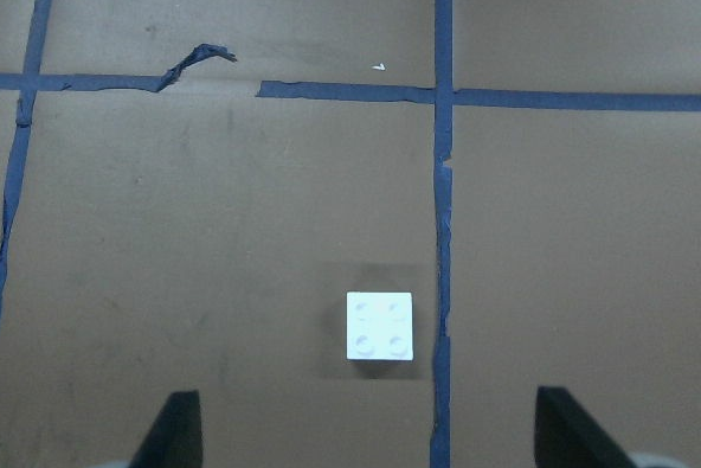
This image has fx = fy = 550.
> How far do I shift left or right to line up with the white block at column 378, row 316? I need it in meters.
Right by 0.014 meters
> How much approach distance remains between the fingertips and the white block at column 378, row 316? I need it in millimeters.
About 106 millimeters
